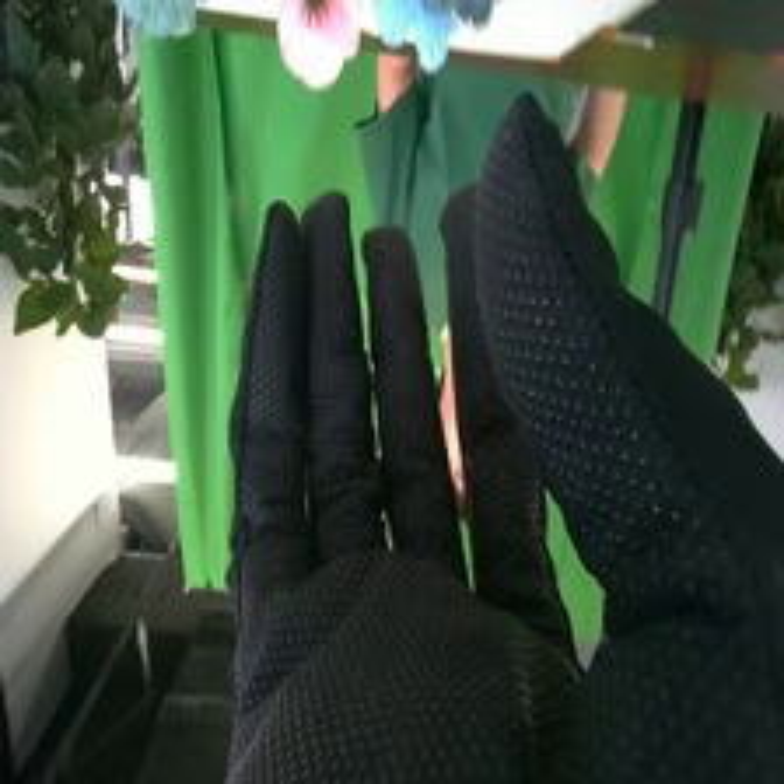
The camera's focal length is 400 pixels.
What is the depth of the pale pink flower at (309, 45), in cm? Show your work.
Physical size ≈ 4.4 cm
Opposite edges: (281, 45), (358, 45)
Apparent size = 358 − 281 = 77 px
Depth = focal length × physical size ÷ apparent size = 400 × 4.4 ÷ 77 = 22.9 cm
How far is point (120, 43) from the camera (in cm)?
246.5
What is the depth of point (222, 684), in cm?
266.7
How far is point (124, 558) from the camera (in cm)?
349.5
